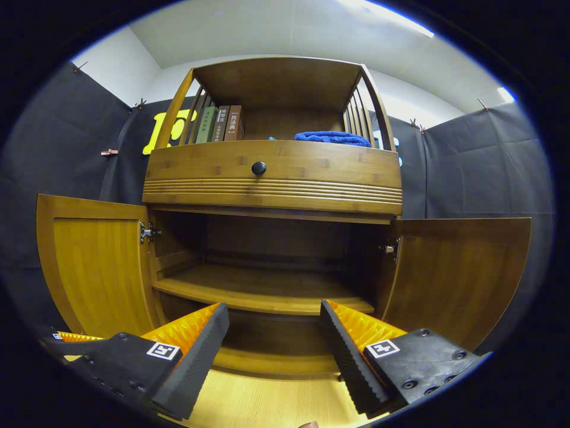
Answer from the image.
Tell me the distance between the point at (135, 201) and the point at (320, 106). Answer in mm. 1049 mm
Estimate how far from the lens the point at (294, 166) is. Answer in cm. 34.3 cm
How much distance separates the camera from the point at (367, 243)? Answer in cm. 50.4 cm
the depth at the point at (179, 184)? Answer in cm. 34.4 cm
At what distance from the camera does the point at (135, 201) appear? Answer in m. 0.753 m
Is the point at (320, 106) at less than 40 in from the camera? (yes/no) yes
